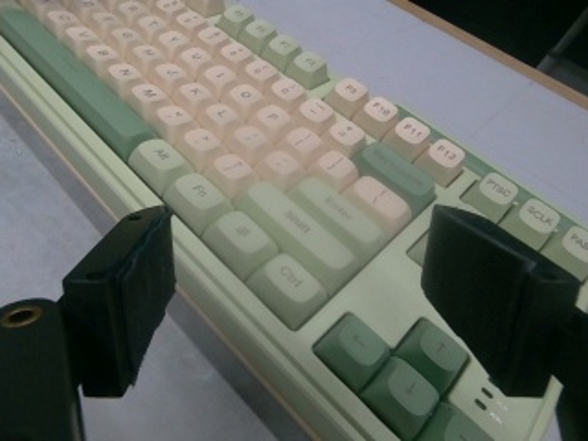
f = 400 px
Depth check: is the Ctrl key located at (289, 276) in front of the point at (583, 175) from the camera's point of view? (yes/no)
yes
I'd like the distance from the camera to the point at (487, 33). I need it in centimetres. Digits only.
155.5
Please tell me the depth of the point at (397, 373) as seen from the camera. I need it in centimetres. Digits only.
12.0
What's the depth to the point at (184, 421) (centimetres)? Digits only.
12.2
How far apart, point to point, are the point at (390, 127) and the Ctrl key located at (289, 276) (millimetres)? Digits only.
102
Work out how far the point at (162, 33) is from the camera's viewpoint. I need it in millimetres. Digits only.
207
